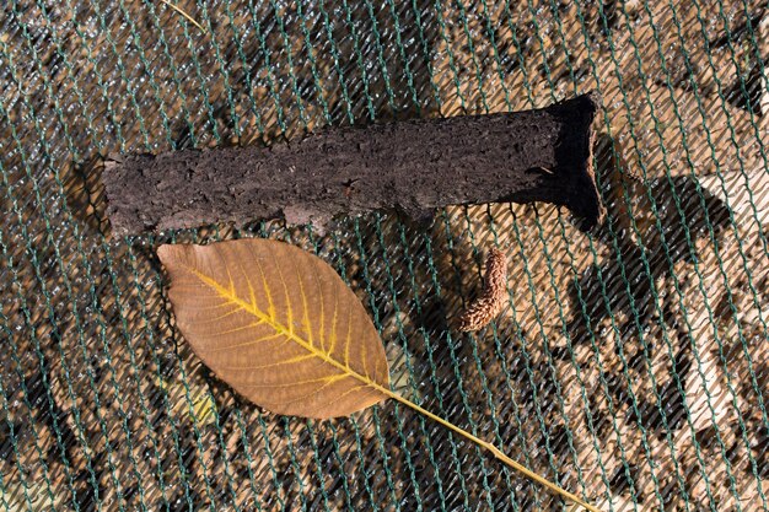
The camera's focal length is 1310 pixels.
Taking 800 millimeters as the threshold, is the piece of tree bark beyond it from the camera?
No.
Range to the spot at x=335, y=307?
437 millimeters.
Range to the small brown seed pod?
458 millimeters.
What is the direct line distance between the piece of tree bark at x=365, y=172 and the small brown seed pod at x=488, y=294?
62 millimeters.
Give an estimate of the distance between the spot at x=335, y=307 and the spot at x=706, y=264.
137 millimeters.
